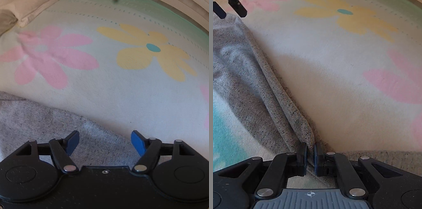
**Who is nearer to the camera, the pants at (230, 89) or the spot at pixel (398, 66)?**
pants at (230, 89)

**What is the depth value of the spot at pixel (308, 87), in inches?**
9.2

**Which is further into the scene, the spot at pixel (372, 15) or the spot at pixel (248, 42)?**
spot at pixel (372, 15)

**Out of the spot at pixel (331, 81) and the spot at pixel (292, 38), which one is the farther away?**
spot at pixel (292, 38)

**What's the depth to the spot at pixel (227, 35), in inches?**
9.3

**How far would I have to move to get from the pants at (230, 89) to the spot at pixel (372, 15) in a straight line, in inches?**
18.2

**How far is it from the spot at pixel (398, 66) over to the spot at pixel (292, 38), in inches?**
8.8

